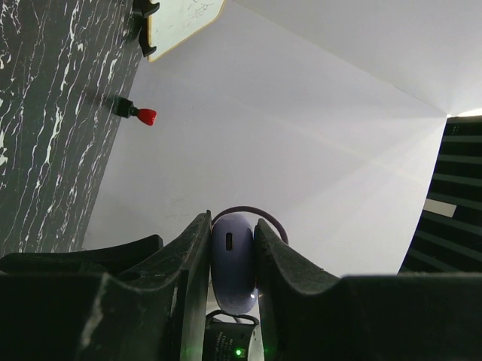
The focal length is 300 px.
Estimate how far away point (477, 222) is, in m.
1.86
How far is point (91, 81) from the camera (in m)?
0.38
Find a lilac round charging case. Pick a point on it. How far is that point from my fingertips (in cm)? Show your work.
Where the fingertips would meet: at (232, 220), depth ≈ 14.9 cm
Lilac round charging case: at (233, 272), depth ≈ 12.8 cm
Forward = object depth - fingertip depth = 12.8 - 14.9 = -2.1 cm
Right of the fingertips ≈ 0.1 cm
Down from the fingertips ≈ 2.0 cm
Straight-line distance = √(forward² + right² + down²) = √((-2.1)² + 0.1² + 2.0²) = 2.9 cm
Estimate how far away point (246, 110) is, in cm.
80.2
